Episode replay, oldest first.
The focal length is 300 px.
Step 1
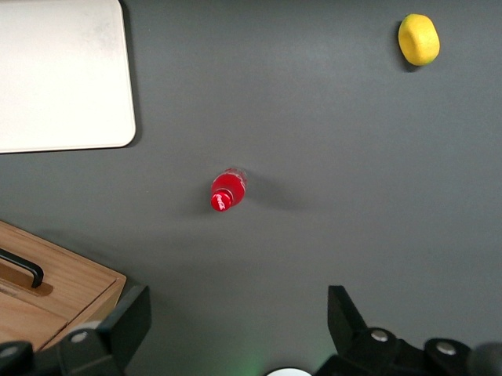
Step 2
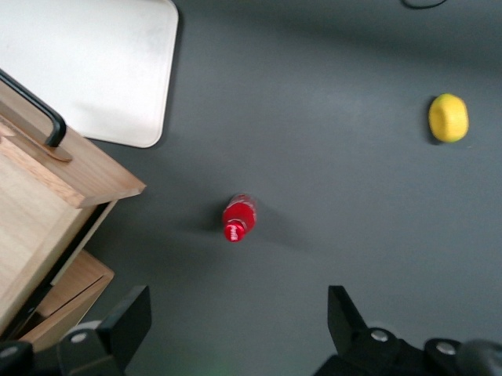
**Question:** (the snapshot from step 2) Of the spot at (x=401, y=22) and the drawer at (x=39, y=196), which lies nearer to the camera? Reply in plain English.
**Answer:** The nearer one is the drawer at (x=39, y=196).

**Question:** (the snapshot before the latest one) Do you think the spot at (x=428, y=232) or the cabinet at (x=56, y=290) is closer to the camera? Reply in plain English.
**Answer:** It looks like the cabinet at (x=56, y=290) is nearer.

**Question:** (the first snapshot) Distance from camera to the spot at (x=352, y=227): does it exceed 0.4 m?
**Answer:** Yes

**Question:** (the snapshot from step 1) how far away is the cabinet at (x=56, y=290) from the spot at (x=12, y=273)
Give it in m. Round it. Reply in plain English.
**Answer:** I'd say 0.07 m.

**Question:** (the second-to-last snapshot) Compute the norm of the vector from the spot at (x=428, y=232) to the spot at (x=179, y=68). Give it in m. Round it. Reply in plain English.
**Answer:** My estimate is 0.58 m.

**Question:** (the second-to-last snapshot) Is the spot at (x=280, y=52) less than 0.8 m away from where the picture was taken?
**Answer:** Yes

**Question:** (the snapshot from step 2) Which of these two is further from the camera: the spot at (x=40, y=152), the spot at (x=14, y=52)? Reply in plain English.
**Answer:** The spot at (x=14, y=52) is further away.

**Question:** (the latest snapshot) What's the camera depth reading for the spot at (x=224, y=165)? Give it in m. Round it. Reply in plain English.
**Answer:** 0.59 m.

